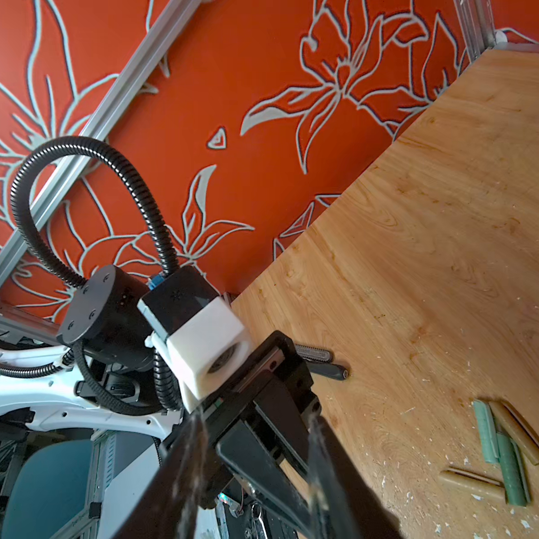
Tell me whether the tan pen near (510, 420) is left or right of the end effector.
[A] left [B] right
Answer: B
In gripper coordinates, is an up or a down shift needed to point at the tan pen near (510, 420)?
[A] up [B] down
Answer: B
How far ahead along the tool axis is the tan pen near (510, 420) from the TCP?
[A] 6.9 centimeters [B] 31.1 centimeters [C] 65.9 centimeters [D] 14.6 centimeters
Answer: D
